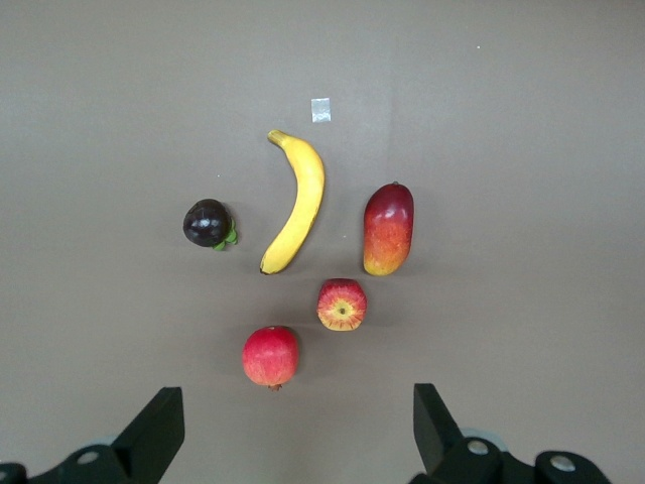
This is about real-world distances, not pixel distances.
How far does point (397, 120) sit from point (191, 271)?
35.1cm

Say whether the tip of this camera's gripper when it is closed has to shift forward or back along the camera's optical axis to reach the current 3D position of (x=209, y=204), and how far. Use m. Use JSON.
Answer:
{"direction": "forward", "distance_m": 0.332}

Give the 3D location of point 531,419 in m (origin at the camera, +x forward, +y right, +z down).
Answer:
(0.582, 0.310, 0.261)

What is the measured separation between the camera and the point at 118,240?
549 mm

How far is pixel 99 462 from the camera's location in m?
0.101

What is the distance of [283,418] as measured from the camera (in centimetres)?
59.4

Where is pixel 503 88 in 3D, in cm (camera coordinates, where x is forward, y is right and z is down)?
(49.8, 22.8, -20.3)

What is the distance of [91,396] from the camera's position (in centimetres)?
59.6

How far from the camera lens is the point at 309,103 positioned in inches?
20.00

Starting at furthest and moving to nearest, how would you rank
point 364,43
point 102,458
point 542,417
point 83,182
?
point 542,417, point 83,182, point 364,43, point 102,458

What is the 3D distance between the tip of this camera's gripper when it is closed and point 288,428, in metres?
0.486

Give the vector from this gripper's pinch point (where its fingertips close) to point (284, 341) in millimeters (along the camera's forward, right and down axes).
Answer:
(359, -44, 65)

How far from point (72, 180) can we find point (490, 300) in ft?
1.991

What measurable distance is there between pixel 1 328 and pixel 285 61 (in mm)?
568

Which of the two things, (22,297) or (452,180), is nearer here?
(452,180)

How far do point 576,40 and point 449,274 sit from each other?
0.334 meters

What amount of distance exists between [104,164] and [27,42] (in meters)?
0.175

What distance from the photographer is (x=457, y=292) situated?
550 mm

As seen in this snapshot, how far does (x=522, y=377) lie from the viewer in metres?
0.570

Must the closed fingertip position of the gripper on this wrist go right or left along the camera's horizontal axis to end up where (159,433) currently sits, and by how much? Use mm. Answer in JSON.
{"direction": "left", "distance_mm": 45}

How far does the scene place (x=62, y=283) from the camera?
563mm

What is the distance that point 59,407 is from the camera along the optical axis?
1.973ft

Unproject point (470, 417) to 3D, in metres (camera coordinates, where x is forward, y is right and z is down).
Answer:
(0.585, 0.218, 0.258)

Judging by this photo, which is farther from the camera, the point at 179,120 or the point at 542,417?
the point at 542,417

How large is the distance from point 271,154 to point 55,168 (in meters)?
0.299

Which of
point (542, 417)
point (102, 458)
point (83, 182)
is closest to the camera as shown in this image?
point (102, 458)

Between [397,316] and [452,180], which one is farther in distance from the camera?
[397,316]
